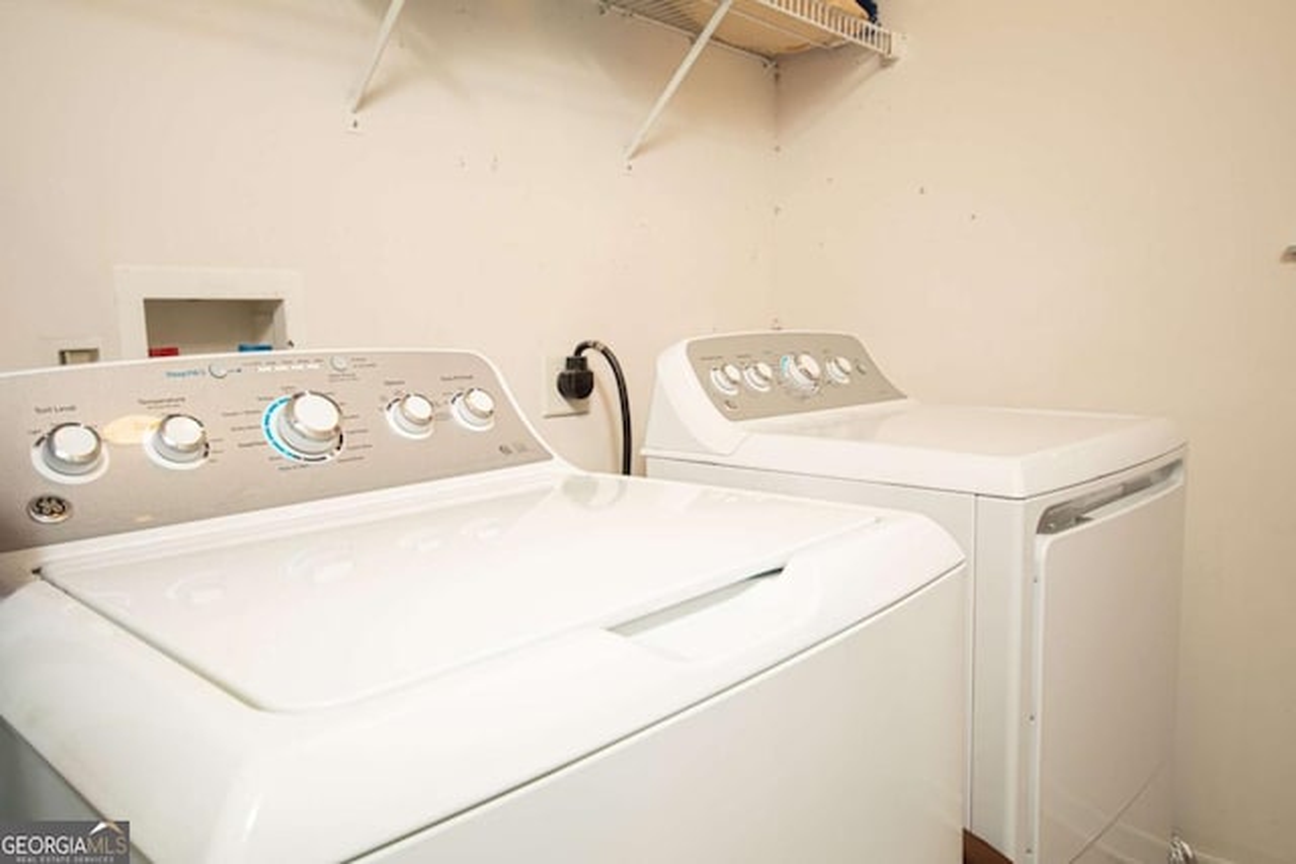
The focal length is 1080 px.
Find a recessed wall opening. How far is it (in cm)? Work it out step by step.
Position in the image: (205, 310)
Opposite edges: (118, 310), (298, 306)
Span in pixels = √((298 − 118)² + (310 − 306)²) = 180 px
True span ≈ 26.0 cm
Distance from the camera = focal length × true span / span in pixels = 1080 × 26.0 / 180 = 156.0 cm
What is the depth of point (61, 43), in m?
1.409
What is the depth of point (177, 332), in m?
1.557
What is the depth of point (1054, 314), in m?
2.071
